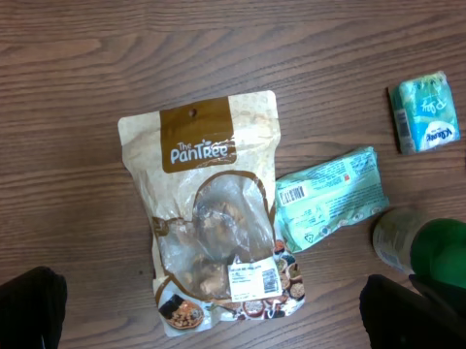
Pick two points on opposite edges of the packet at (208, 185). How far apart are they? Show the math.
Actual size ≈ 21.4 cm
Edge pixels: (194, 103), (233, 320)
Size in pixels = √((233 − 194)² + (320 − 103)²) = 220 px
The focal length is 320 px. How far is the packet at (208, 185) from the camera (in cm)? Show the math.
Distance = focal length × actual size ÷ size in pixels = 320 × 21.4 ÷ 220 = 31.1 cm
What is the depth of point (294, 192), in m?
0.318
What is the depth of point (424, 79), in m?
0.318
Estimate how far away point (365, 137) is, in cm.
34.4
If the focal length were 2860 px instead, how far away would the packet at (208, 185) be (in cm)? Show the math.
Distance = focal length × actual size ÷ size in pixels = 2860 × 21.4 ÷ 220 = 278.2 cm
